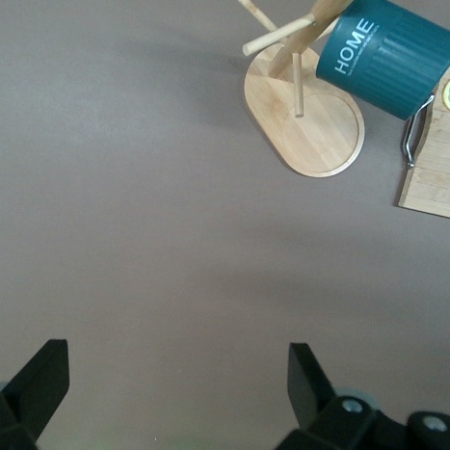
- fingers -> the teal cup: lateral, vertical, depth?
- Right by 0.165 meters, up by 0.190 meters, forward by 0.165 meters.
